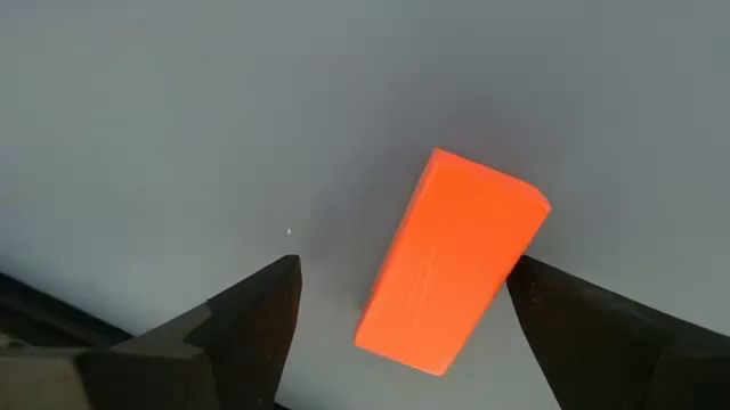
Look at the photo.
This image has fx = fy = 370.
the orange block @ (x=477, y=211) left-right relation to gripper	right
